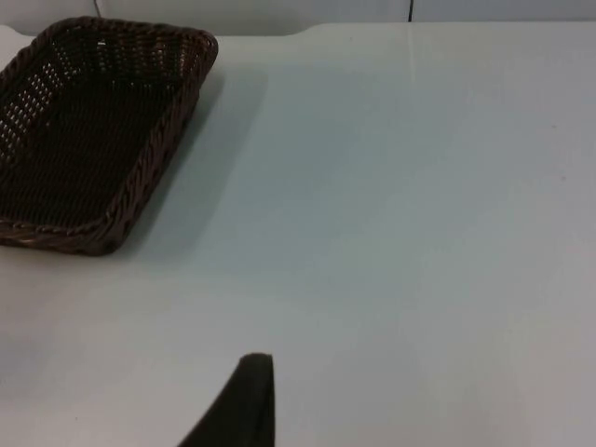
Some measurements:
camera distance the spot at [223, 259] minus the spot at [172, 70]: -129 mm
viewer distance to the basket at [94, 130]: 585 mm
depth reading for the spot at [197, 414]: 400 mm
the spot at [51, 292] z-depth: 472 mm
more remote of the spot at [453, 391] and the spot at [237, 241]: the spot at [237, 241]
